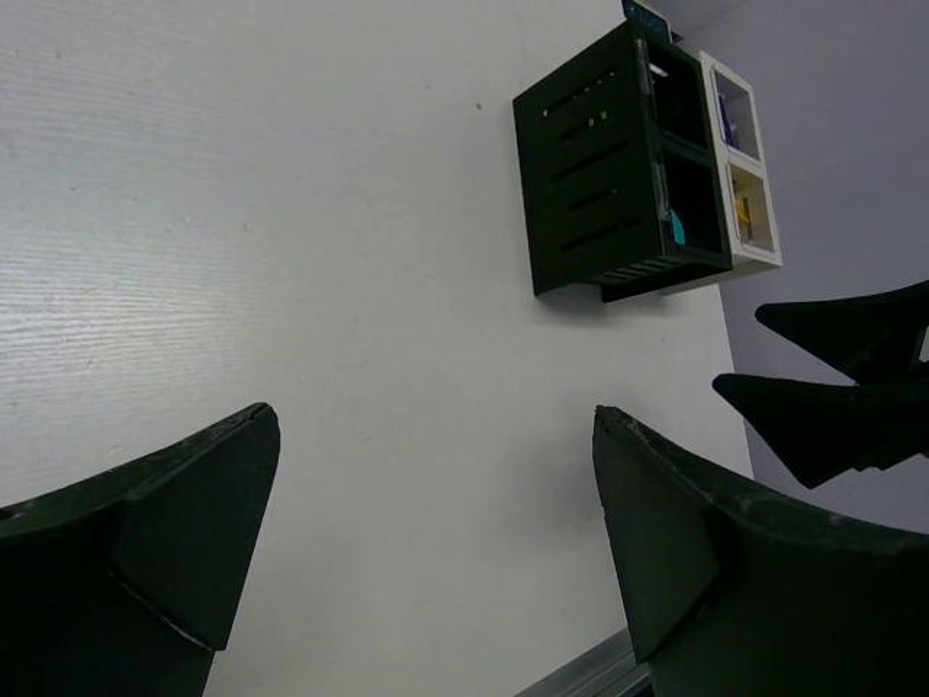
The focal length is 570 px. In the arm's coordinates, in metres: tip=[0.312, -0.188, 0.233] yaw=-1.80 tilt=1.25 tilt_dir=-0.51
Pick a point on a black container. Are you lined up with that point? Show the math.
Black container: at (614, 138)
Going straight down, the gripper lands at: (189, 462)
Error right in the image: about 0.249 m
Error up in the image: about 0.254 m
Image right, in the arm's axes = (cos(yaw), sin(yaw)) = (cos(-1.80), sin(-1.80)) = (-0.227, -0.974)
Image up, in the arm's axes = (-sin(yaw), cos(yaw)) = (0.974, -0.227)
Move = error right * image right + error up * image up = 0.249 * (-0.227, -0.974) + 0.254 * (0.974, -0.227) = (0.191, -0.300) m
Goal = tip + move = (0.312, -0.188) + (0.191, -0.300) = (0.503, -0.488) m
Length of the move = sqrt(0.191^2 + (-0.300)^2) = 0.356 m
Lined up (within 0.02 m)? 0.356 >= 0.02, so no
